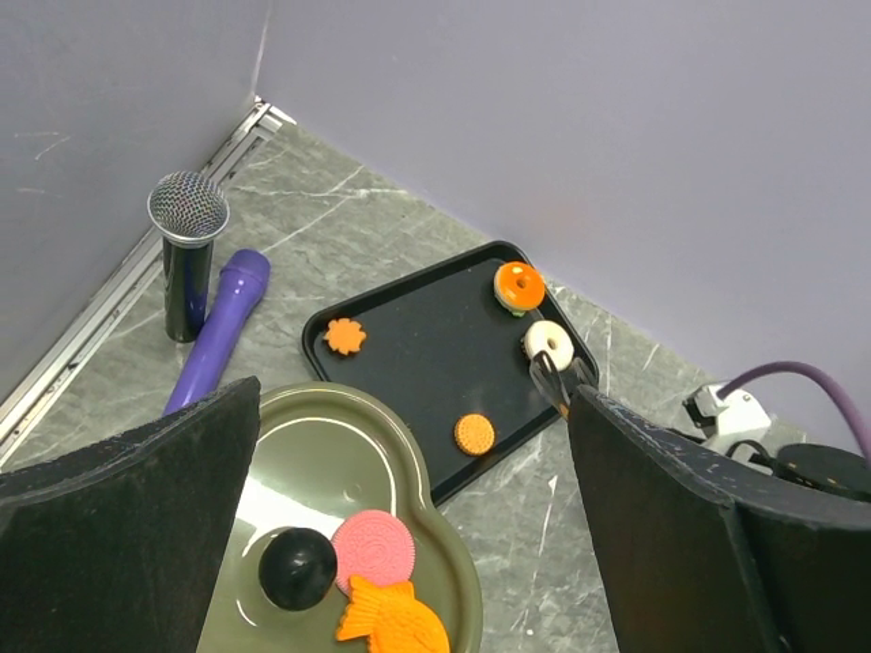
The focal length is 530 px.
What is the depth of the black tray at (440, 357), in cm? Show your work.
Real size: about 24.3 cm
Edge pixels: (397, 280), (512, 451)
Size in the image = sqrt((512 - 397)^2 + (451 - 280)^2) = 206 px
Depth = focal length * real size / size in the image = 530 * 24.3 / 206 = 62.5 cm
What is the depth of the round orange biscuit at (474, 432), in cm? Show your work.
Real size: about 4.6 cm
Edge pixels: (474, 414), (474, 455)
Size in the image = 455 - 414 = 41 px
Depth = focal length * real size / size in the image = 530 * 4.6 / 41 = 59.5 cm
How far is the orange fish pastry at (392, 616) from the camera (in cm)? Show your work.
Real size: about 4.6 cm
Edge pixels: (345, 612), (441, 622)
Size in the image = sqrt((441 - 345)^2 + (622 - 612)^2) = 97 px
Depth = focal length * real size / size in the image = 530 * 4.6 / 97 = 25.1 cm
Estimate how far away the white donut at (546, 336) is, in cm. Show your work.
Real size: about 7.1 cm
Edge pixels: (525, 333), (573, 353)
Size in the image = sqrt((573 - 525)^2 + (353 - 333)^2) = 52 px
Depth = focal length * real size / size in the image = 530 * 7.1 / 52 = 72.4 cm
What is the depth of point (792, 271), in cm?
64.9
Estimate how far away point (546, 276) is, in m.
0.778
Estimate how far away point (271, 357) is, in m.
0.562
